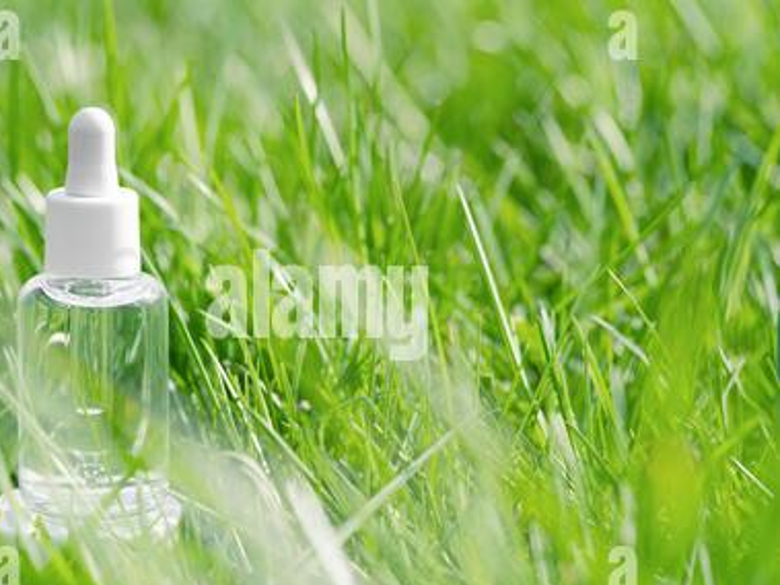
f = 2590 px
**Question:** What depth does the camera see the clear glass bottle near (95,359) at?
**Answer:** Approx. 634 mm

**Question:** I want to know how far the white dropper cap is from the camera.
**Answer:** Approx. 570 mm

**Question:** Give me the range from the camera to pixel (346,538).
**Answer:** Approx. 569 mm

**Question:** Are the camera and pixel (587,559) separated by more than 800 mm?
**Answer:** No

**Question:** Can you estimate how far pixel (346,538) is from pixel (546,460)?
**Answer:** Approx. 56 mm

